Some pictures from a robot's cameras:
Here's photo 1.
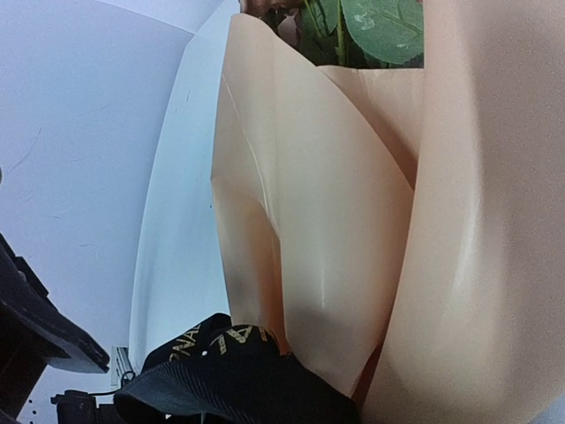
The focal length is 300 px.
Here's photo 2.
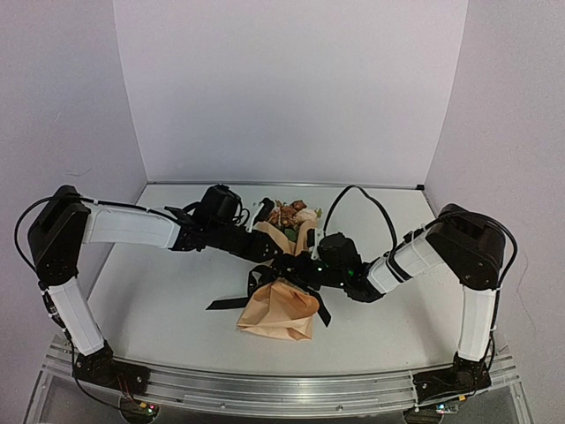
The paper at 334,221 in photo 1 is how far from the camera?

8.2cm

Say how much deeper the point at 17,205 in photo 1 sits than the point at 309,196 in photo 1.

34.6cm

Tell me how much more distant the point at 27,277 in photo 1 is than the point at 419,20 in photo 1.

4.3cm

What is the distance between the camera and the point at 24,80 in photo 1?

42.3cm

